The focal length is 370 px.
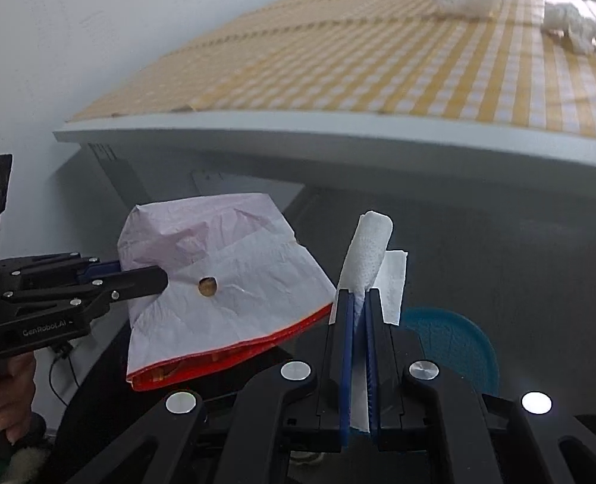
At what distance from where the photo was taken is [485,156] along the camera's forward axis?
17.1 cm

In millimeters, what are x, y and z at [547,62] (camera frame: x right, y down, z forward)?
(200, -147, 221)

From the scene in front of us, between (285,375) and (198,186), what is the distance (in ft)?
3.029

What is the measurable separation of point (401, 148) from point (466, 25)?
10.32 inches

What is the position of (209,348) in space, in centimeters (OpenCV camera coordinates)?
(-5.2, 6.1, 20.0)

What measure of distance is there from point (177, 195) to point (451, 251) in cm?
78.8

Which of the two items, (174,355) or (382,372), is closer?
(382,372)

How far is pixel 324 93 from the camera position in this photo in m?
0.266

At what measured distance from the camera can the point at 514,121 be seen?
176mm

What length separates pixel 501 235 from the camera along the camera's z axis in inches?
39.36

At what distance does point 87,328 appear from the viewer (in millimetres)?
173

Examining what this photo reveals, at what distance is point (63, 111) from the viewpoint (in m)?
0.596

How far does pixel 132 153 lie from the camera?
39.6 centimetres

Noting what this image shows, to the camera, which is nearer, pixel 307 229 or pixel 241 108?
pixel 241 108

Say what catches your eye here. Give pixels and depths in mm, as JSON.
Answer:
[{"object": "yellow checked cloth", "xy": [418, 62], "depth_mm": 270}, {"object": "white paper towel", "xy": [373, 253], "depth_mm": 135}, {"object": "white table", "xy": [418, 145], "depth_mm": 191}, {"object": "blue basket", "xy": [448, 342], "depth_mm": 665}]

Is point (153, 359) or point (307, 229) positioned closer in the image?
point (153, 359)

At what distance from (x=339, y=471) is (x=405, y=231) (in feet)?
2.481

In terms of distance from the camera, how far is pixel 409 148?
19.5cm
